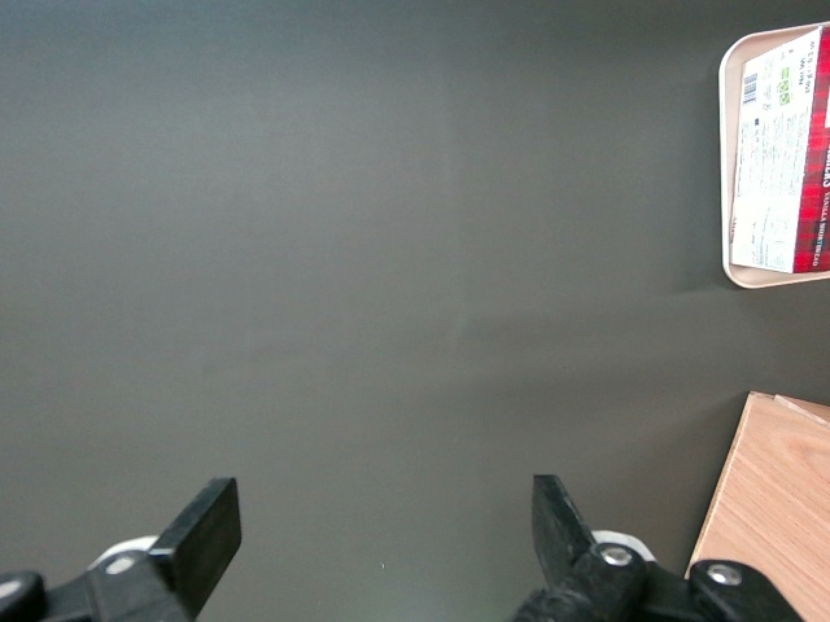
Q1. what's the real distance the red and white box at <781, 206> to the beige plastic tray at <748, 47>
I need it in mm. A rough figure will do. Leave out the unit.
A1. 174

